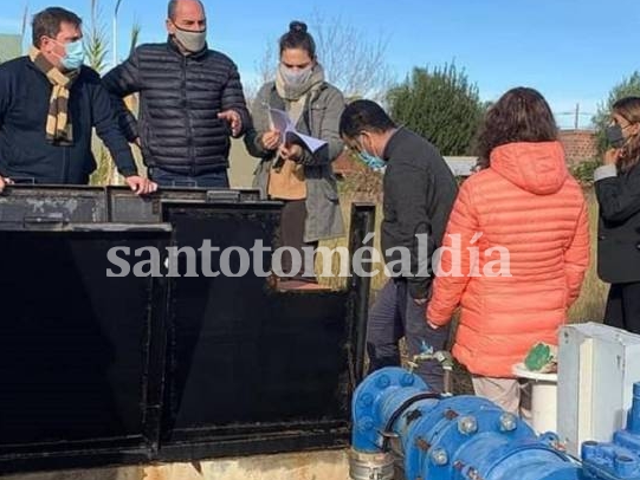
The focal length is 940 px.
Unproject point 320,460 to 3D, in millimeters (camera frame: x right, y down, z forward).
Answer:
(0, 875, 3716)

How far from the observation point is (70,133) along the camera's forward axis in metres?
4.36

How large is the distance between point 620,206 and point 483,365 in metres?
1.44

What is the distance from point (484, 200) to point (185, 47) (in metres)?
1.87

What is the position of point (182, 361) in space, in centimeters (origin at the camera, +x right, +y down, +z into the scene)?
(-50, 44, 342)

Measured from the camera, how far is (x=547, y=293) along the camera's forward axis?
3.57 meters

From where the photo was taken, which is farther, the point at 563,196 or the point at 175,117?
the point at 175,117

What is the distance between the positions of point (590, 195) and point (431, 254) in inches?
385

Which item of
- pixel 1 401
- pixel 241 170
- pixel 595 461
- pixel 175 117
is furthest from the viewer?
pixel 241 170

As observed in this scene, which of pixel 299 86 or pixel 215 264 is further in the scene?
pixel 299 86

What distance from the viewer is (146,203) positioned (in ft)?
13.2

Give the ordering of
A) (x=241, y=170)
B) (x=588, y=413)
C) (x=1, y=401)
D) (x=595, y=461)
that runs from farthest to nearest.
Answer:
(x=241, y=170) → (x=1, y=401) → (x=588, y=413) → (x=595, y=461)

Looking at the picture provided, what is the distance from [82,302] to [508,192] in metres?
1.58

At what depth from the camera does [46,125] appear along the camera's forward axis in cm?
430

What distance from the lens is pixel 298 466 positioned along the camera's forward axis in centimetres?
369

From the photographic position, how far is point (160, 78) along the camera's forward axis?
4.60 metres

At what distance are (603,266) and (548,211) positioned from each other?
53.2 inches

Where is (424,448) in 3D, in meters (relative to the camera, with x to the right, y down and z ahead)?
(0.20, 0.40, 1.81)

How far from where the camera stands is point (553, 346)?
9.73 ft

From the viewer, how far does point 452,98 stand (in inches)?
951

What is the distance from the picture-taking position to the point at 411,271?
4.36 meters

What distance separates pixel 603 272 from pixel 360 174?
13.2 m

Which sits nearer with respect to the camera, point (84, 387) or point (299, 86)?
point (84, 387)
